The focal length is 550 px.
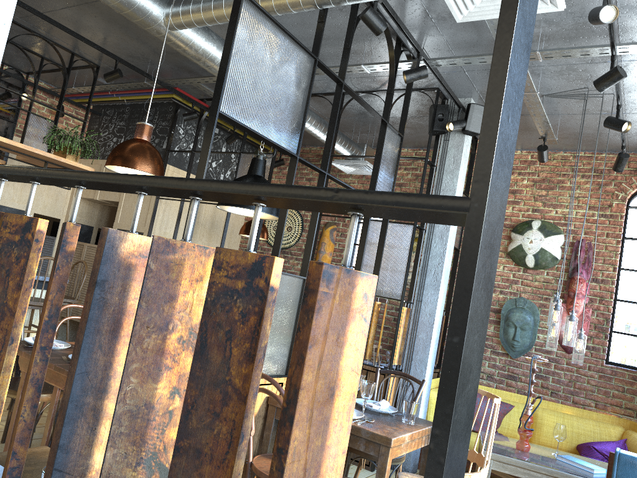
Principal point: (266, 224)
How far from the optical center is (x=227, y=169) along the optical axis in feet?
25.1

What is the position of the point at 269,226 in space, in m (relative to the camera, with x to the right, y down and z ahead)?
(0.05, 0.03, 7.71)

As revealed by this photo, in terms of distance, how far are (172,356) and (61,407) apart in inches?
4.8

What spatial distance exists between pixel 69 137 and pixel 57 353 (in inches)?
124

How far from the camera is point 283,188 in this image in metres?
0.41

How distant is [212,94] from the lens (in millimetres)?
5834

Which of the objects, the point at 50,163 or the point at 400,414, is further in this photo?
the point at 50,163

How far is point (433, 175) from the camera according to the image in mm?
4977

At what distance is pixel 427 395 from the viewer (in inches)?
187

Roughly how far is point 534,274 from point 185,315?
6.00 metres

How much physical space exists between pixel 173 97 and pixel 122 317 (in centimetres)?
603

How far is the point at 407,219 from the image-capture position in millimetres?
397

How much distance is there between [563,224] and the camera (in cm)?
567

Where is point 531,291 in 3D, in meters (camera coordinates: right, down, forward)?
(2.77, 0.70, 5.72)

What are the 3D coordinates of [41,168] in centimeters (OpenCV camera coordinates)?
(-25, -6, 60)

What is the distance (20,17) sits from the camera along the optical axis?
16.9 feet

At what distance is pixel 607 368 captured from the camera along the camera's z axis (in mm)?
5229

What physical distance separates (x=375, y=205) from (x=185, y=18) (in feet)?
11.8

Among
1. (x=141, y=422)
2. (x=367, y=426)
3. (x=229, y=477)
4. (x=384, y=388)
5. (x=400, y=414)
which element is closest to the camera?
(x=229, y=477)

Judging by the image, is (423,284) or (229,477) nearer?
(229,477)

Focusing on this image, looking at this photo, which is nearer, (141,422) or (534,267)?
(141,422)

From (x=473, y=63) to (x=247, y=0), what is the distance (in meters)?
2.05

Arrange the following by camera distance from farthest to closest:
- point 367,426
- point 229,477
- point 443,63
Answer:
point 443,63 → point 367,426 → point 229,477
